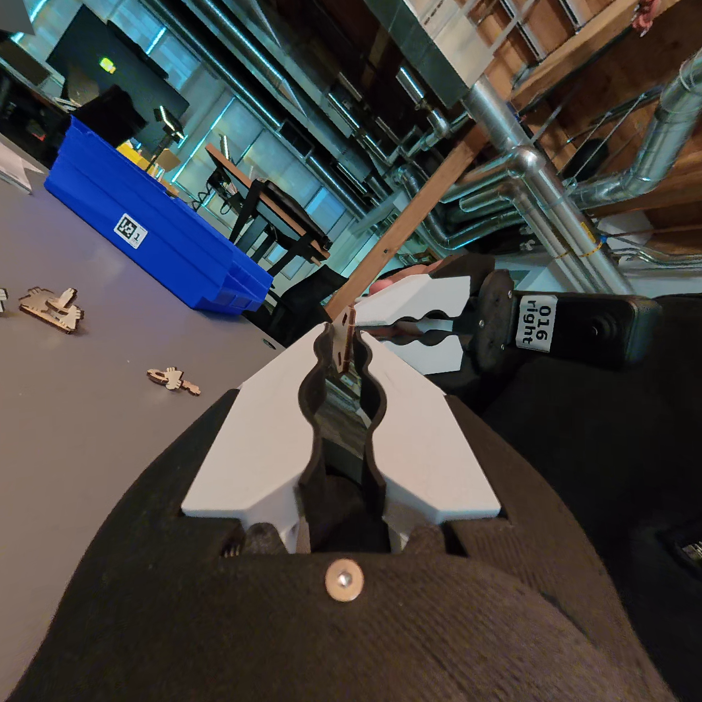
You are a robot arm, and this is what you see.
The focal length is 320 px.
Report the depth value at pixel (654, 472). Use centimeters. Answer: about 19.9 centimeters
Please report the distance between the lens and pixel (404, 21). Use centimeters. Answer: about 220.2 centimeters
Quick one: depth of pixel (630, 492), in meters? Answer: about 0.199 meters
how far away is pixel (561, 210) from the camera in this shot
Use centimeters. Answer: about 241.1 centimeters
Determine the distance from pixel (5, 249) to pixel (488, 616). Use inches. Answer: about 14.6 inches
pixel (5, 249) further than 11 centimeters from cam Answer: yes
